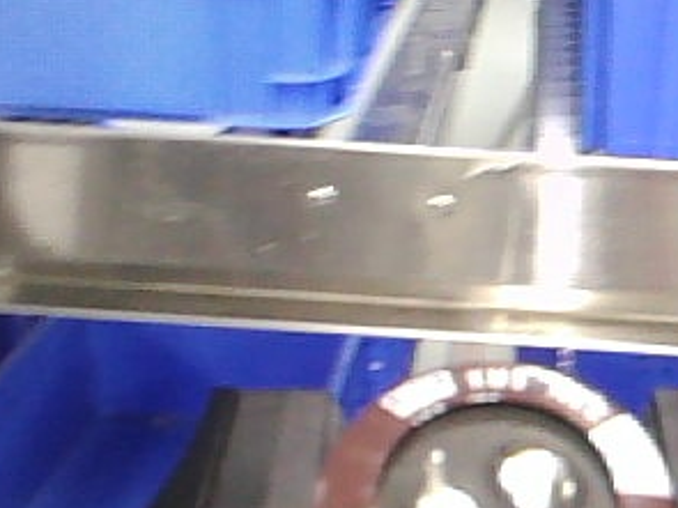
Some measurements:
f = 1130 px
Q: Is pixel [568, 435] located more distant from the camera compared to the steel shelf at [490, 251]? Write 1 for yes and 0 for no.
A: 0
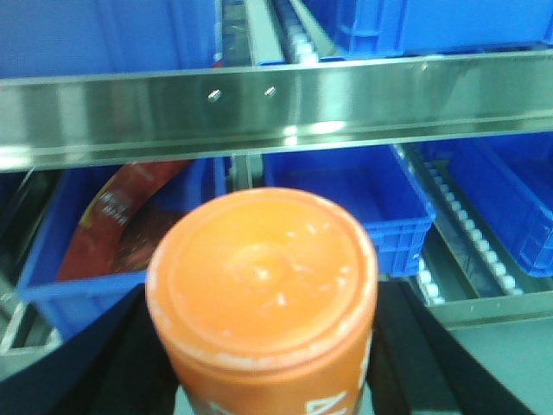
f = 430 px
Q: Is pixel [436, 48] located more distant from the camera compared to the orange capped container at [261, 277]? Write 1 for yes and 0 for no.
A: 1
